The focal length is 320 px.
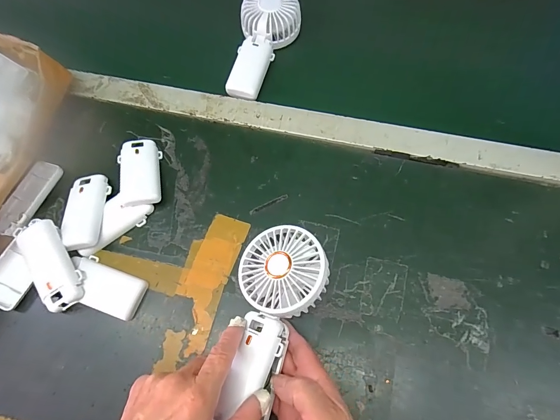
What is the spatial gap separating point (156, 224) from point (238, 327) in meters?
0.170

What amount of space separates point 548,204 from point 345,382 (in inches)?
12.54

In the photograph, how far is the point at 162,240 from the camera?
1.222ft

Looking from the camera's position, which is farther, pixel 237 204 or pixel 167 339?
pixel 237 204

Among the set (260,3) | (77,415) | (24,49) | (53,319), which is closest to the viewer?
(77,415)

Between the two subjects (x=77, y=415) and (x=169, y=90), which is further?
(x=169, y=90)

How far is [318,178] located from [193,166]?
0.525 feet

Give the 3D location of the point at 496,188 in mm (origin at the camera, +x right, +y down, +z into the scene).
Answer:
(268, -27, 398)

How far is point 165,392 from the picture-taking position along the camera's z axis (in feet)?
0.739

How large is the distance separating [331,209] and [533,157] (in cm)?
25.6

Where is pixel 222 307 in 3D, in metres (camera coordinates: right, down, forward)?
(-0.062, 0.106, 0.347)

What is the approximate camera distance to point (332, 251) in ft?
1.212

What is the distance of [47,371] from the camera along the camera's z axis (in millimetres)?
323

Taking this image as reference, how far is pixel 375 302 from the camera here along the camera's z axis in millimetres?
347

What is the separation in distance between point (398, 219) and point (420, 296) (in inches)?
3.57

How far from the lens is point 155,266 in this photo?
1.190 feet

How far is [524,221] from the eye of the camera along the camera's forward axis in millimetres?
379

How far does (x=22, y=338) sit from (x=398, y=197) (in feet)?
1.460

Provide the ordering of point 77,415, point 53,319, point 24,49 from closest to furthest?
1. point 77,415
2. point 53,319
3. point 24,49

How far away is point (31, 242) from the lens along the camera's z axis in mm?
338

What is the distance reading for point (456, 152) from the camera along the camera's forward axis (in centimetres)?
40.5

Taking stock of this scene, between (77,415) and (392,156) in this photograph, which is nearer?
(77,415)

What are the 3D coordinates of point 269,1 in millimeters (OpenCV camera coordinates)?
(-15, -293, 448)
